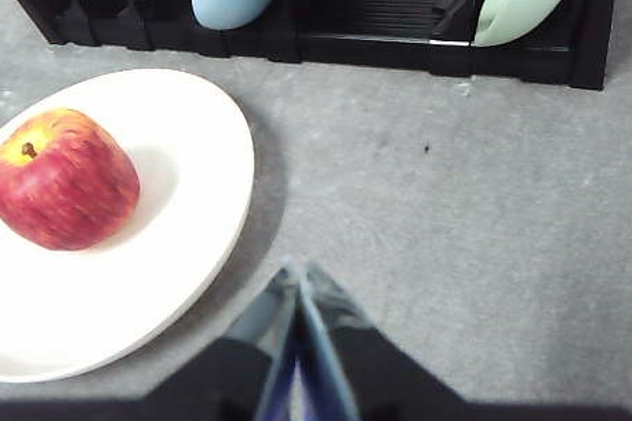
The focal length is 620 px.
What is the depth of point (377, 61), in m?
0.381
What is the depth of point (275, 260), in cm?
32.0
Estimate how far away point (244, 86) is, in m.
0.407
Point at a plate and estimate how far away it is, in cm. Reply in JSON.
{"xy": [10, 309], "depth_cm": 33.6}
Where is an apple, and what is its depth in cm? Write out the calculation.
Position in the image: (60, 181)
Opposite edges: (13, 134), (112, 233)
Apparent size = sqrt((112 - 13)^2 + (233 - 134)^2) = 140 px
True size: about 7.3 cm
Depth = focal length * true size / apparent size = 620 * 7.3 / 140 = 32.3 cm
